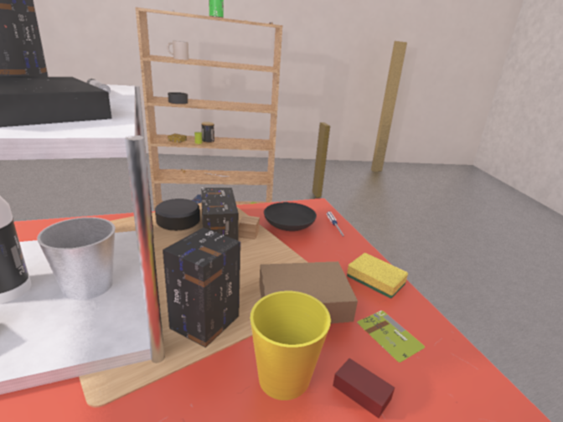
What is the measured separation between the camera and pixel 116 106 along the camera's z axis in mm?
446

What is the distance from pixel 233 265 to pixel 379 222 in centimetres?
210.6

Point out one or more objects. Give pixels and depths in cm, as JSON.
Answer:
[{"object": "card", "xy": [390, 336], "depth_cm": 50.7}, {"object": "box", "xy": [202, 285], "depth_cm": 43.1}, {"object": "block", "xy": [364, 387], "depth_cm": 40.7}]

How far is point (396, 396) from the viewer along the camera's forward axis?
0.421m

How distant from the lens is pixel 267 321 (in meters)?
0.437

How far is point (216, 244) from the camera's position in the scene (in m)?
0.464

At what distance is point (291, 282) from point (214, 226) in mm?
218

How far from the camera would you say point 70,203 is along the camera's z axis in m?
2.411

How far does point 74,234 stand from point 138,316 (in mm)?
156

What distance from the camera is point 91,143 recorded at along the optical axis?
0.331 meters

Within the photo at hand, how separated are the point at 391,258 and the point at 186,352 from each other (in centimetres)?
174.7

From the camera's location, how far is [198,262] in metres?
0.426

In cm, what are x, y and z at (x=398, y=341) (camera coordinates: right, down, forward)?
(16.5, 18.3, 49.9)

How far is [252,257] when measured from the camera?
66.6 cm

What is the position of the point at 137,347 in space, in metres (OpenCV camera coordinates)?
(-0.168, 0.162, 0.448)
